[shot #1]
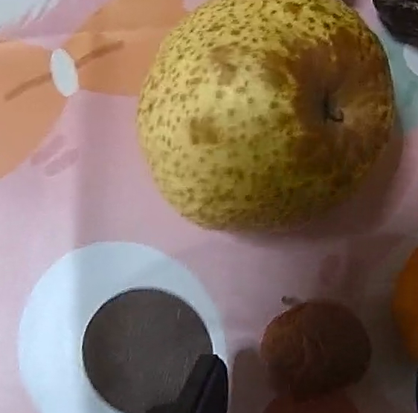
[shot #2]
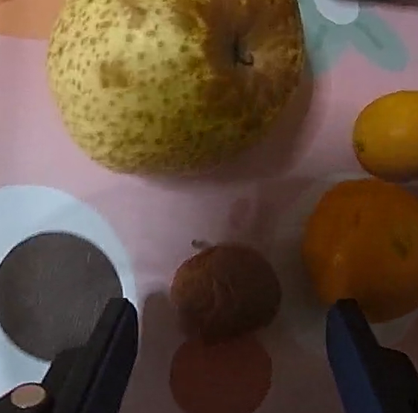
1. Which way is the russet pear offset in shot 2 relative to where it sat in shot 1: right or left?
Left
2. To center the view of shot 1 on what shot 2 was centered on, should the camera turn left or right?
Right
